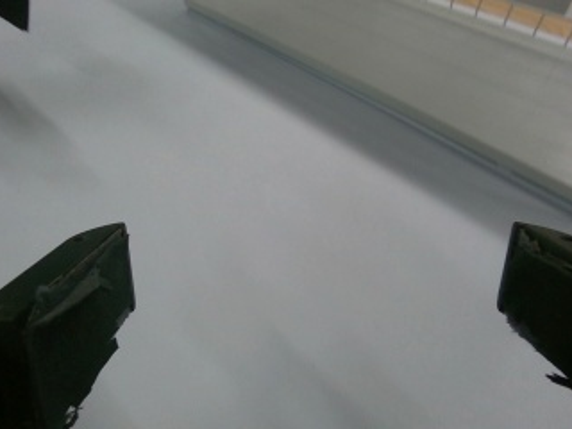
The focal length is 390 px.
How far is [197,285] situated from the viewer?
0.648 feet

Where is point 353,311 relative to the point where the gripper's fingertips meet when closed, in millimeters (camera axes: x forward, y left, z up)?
(75, -25, -40)

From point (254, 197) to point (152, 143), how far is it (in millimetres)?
88

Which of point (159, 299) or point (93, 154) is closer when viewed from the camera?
point (159, 299)

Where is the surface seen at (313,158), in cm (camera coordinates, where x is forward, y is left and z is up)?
(25.5, -1.8, 3.7)

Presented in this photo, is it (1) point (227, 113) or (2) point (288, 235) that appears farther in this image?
(1) point (227, 113)

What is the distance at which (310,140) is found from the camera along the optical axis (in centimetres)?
26.6

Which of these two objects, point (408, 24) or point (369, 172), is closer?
point (369, 172)

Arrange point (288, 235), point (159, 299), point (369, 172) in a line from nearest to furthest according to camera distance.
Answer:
point (159, 299)
point (288, 235)
point (369, 172)

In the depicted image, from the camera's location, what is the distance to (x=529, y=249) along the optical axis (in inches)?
3.22

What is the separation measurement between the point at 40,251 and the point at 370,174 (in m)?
0.197

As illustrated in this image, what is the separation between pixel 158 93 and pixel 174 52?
0.064 metres

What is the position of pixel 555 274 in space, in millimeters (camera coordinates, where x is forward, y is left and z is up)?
(75, -52, -12)

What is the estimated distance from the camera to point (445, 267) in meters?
0.201

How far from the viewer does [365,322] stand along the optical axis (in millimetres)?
184

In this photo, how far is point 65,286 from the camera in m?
0.064

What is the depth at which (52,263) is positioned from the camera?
6.9cm

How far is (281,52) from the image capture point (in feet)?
1.079

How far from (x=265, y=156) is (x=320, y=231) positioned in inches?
2.76

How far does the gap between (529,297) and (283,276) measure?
0.427ft

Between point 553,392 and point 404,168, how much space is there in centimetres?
13.8

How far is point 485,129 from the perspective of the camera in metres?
0.247

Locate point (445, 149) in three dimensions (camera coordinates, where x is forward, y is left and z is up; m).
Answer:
(0.257, -0.106, 0.043)

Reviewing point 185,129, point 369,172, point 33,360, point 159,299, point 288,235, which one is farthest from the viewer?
point 185,129

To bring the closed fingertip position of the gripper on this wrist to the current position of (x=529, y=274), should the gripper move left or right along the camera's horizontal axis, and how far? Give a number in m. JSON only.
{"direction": "right", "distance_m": 0.044}

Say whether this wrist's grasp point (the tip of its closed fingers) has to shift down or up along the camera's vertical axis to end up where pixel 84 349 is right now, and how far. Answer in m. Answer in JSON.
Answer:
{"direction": "down", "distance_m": 0.018}

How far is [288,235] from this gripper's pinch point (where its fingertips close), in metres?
0.104
